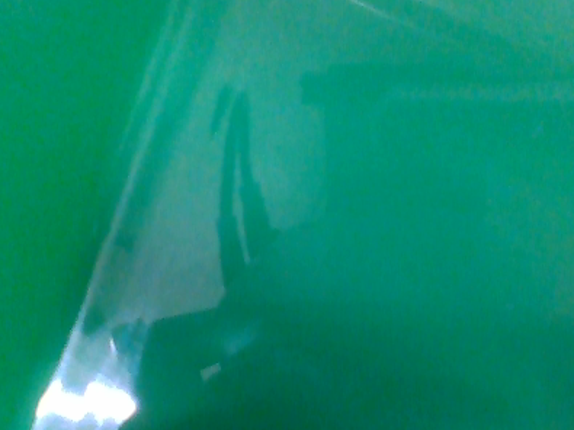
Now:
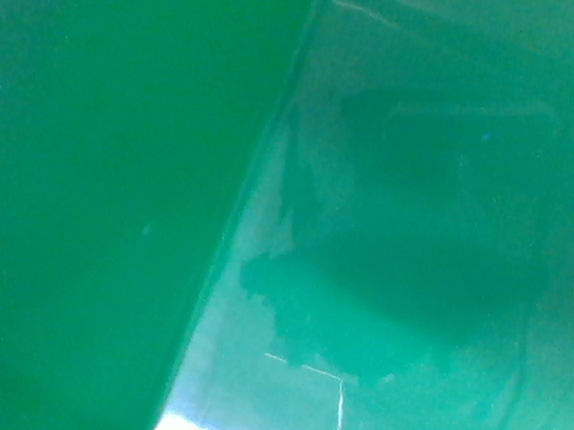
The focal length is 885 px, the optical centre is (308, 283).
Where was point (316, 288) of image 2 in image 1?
[266, 254]
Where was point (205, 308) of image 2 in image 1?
[93, 286]
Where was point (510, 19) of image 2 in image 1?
out of view
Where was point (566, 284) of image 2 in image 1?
out of view
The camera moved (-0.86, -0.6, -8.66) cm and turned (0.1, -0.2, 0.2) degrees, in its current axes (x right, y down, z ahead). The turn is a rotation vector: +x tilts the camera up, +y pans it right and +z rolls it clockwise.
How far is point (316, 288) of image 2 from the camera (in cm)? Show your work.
In image 1: (266, 254)
Lens distortion: small
With the camera's turn undone = (266, 254) rotated by (-0.1, 0.2, -0.2) degrees = (269, 256)
Shift in x = 269 - 316 = -47 px
Pixels from centre = 269 - 308 = -39 px
Depth = (focal length · move right - pixels from centre · move ahead) / shift = (885 · (-0.86) - (-39) · (-8.66)) / (-47) = (-761.1 - 337.74) / (-47) = -1098.84 / (-47) = 23.4 cm
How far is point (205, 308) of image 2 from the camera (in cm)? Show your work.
In image 1: (93, 286)
Lens distortion: small
With the camera's turn undone = (93, 286) rotated by (-0.1, 0.2, -0.2) degrees = (96, 288)
Shift in x = 96 - 205 = -109 px
Pixels from centre = 96 - 308 = -212 px
Depth = (focal length · move right - pixels from centre · move ahead) / shift = (885 · (-0.86) - (-212) · (-8.66)) / (-109) = (-761.1 - 1835.92) / (-109) = -2597.02 / (-109) = 23.8 cm
